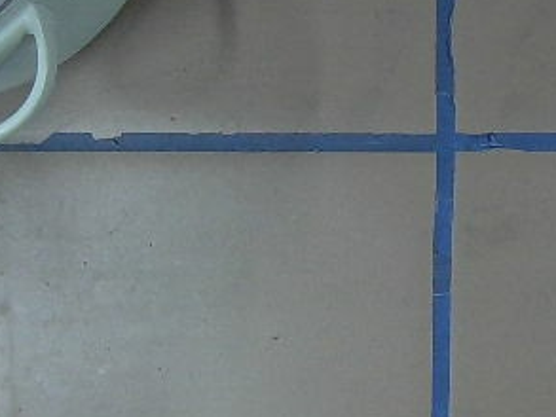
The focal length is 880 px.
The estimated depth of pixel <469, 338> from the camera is 47.7 cm.
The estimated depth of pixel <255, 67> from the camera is 47.0 cm.
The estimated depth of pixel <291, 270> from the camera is 48.3 cm.
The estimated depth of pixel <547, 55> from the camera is 45.3 cm.
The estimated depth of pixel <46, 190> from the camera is 49.1 cm.
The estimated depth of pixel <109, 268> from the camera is 49.3 cm.
